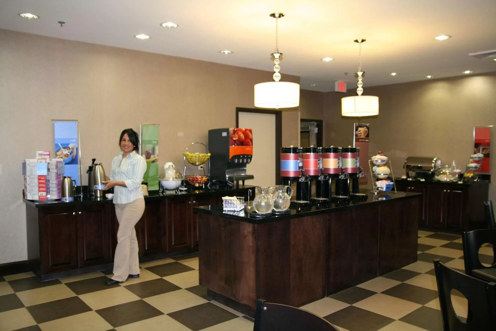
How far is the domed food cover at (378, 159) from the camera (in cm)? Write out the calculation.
Edges: (374, 155), (384, 165)
True size: about 18.1 cm
Size in pixels = sqrt((384 - 374)^2 + (165 - 155)^2) = 14 px
Focal length: about 390 px
Depth = focal length * true size / size in pixels = 390 * 18.1 / 14 = 504.2 cm
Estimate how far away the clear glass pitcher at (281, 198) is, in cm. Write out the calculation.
Edges: (282, 184), (282, 212)
True size: about 23.8 cm
Size in pixels = 212 - 184 = 28 px
Depth = focal length * true size / size in pixels = 390 * 23.8 / 28 = 331.5 cm
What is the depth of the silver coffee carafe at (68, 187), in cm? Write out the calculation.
Edges: (68, 176), (67, 201)
True size: about 29.1 cm
Size in pixels = sqrt((68 - 67)^2 + (201 - 176)^2) = 25 px
Depth = focal length * true size / size in pixels = 390 * 29.1 / 25 = 454.0 cm
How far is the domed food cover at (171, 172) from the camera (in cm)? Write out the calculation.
Edges: (161, 176), (182, 176)
True size: about 28.2 cm
Size in pixels = 182 - 161 = 21 px
Depth = focal length * true size / size in pixels = 390 * 28.2 / 21 = 523.7 cm
